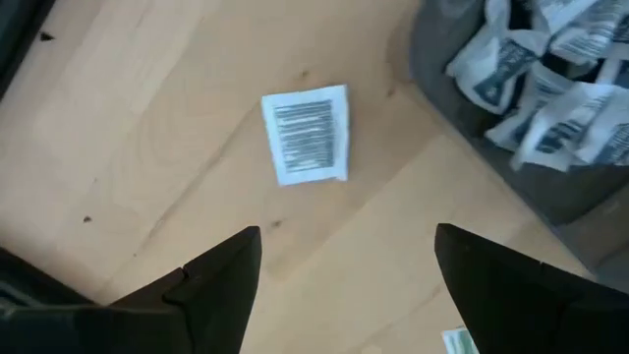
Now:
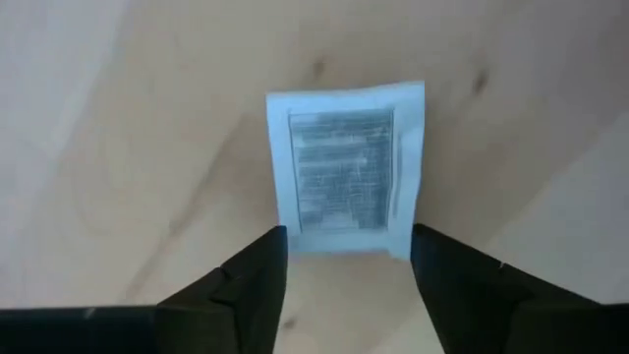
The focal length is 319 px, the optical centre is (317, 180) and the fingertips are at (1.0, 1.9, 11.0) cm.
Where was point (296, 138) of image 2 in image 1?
[279, 120]
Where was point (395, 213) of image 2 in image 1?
[338, 157]
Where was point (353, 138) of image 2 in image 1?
[311, 117]
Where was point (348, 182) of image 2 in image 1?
[311, 142]
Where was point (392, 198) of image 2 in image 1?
[338, 148]
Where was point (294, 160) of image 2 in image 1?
[279, 132]
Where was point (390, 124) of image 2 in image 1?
[331, 109]
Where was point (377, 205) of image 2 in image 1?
[328, 153]
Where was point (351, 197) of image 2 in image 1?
[313, 150]
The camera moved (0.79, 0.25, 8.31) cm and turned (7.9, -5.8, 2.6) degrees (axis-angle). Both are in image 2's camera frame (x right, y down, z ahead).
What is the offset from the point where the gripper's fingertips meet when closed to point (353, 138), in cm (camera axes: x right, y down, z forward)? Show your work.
In image 1: (311, 117)
Lens distortion: small
With the camera's turn undone = (311, 117) rotated by (-7.9, 5.8, -2.6) degrees = (341, 161)
Shift in y = 161 - 138 = 23 px
Pixels from centre = 161 - 180 = -19 px
Depth = (focal length · move down - pixels from centre · move ahead) / shift = (319 · 0.25 - (-19) · 8.31) / 23 = (79.75 - (-157.89)) / 23 = 237.64 / 23 = 10.3 cm
Right of the camera = (x - centre x) · depth / focal length = (353 - 317) · 10.3 / 319 = 1.2 cm
Down from the camera = (y - centre y) · depth / focal length = (138 - 180) · 10.3 / 319 = -1.4 cm
Offset = (right, down, depth) - fingertips = (1.2, -1.4, 10.3) - (1.0, 1.9, 11.0) = (0.2, -3.3, -0.7) cm
Is that point where the fingertips would close? no
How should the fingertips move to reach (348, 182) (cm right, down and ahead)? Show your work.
In image 1: (311, 142)
Lens distortion: small
With the camera's turn undone = (311, 142) rotated by (-7.9, 5.8, -2.6) degrees = (343, 186)
Shift in x = 343 - 348 = -5 px, too small to triangulate
Depth by eye ≈ 10.0 cm
Right of the camera = (x - centre x) · depth / focal length = (348 - 317) · 10.0 / 319 = 1.0 cm
Down from the camera = (y - centre y) · depth / focal length = (182 - 180) · 10.0 / 319 = 0.1 cm
Offset = (right, down, depth) - fingertips = (1.0, 0.1, 10.0) - (1.0, 1.9, 11.0) = (0.0, -1.8, -1.0) cm
Is that point where the fingertips would close? no
